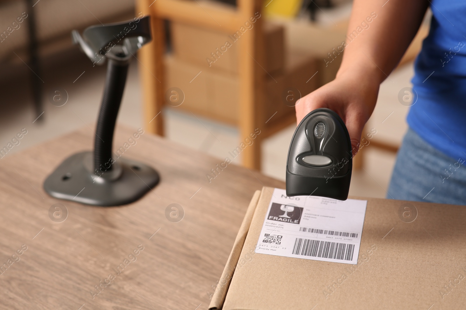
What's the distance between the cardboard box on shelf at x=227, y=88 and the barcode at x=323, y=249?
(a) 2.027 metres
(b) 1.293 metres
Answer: (b) 1.293 metres
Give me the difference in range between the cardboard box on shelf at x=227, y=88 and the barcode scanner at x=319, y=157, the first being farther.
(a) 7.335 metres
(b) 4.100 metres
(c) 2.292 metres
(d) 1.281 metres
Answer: (d) 1.281 metres
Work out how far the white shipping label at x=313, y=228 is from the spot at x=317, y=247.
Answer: 0.030 metres
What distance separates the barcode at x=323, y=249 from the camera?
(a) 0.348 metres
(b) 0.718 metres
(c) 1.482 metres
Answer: (b) 0.718 metres
